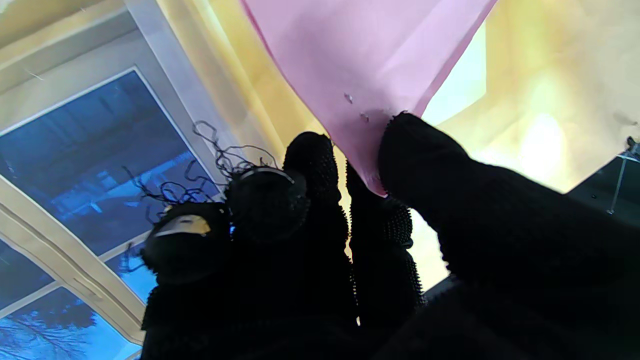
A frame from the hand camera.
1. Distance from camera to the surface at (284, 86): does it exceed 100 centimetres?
no
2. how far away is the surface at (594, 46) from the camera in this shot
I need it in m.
roughly 0.644 metres
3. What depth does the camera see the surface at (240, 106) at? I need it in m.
roughly 0.404 metres
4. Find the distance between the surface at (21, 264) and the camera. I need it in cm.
roughly 40.3 centimetres
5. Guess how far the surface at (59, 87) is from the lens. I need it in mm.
roughly 341 millimetres
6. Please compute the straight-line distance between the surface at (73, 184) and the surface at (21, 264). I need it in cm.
roughly 15.7 centimetres
